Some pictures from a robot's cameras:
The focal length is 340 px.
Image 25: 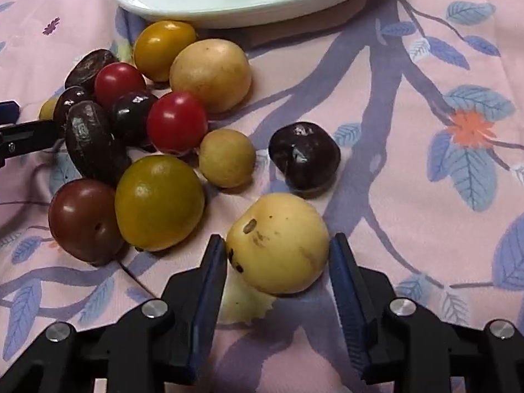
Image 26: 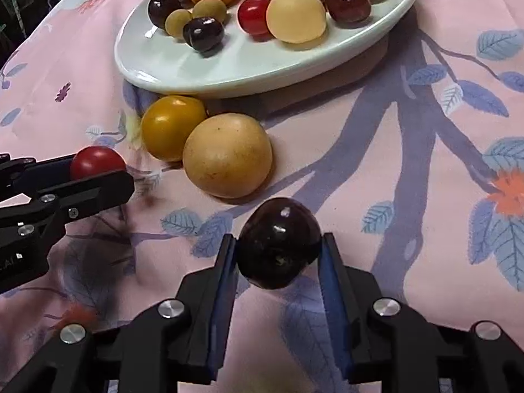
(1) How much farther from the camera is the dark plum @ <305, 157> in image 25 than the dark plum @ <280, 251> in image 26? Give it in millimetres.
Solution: 34 mm.
